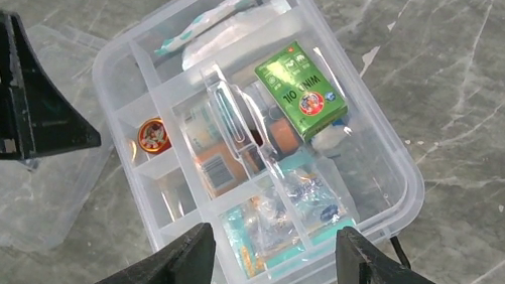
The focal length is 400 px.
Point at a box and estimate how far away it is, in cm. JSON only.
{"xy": [366, 182], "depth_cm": 35.0}
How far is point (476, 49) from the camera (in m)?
0.354
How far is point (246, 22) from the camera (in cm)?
27.2
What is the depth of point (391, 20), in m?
0.378
